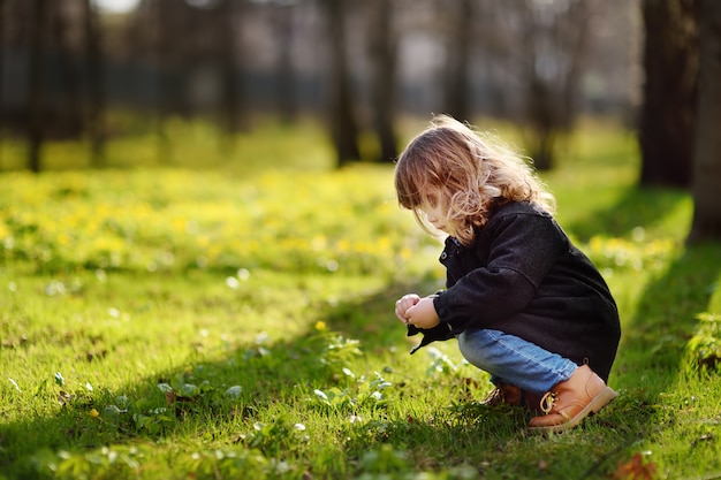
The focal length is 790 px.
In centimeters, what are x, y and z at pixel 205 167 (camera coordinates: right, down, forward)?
(-497, -233, 2528)

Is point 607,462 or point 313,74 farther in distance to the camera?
point 313,74

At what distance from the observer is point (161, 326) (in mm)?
5254

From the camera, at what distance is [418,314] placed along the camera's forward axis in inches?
131

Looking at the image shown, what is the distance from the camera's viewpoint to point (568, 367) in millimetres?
3271

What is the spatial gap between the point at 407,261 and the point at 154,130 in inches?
1166

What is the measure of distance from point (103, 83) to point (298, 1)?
34.4ft

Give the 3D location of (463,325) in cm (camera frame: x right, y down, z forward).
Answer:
(42, 35, 325)

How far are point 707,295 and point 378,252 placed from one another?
3.23 m

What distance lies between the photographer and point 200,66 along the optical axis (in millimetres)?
37656

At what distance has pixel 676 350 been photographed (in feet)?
14.5

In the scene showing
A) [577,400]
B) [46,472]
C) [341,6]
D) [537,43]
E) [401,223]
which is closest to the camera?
[46,472]

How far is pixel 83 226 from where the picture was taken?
8648 mm

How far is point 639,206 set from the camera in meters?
11.4

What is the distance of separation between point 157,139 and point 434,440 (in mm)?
31531

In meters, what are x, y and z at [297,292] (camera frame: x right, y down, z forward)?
(-0.53, 0.45, 6.69)

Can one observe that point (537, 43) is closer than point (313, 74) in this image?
Yes

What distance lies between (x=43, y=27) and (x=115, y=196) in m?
6.49

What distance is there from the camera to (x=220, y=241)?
8531 mm

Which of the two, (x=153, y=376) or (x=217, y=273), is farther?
(x=217, y=273)

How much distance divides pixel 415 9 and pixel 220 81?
12417 mm

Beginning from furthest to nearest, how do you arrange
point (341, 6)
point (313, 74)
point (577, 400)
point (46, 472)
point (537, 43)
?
point (313, 74) → point (537, 43) → point (341, 6) → point (577, 400) → point (46, 472)

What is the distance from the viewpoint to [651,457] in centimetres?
289
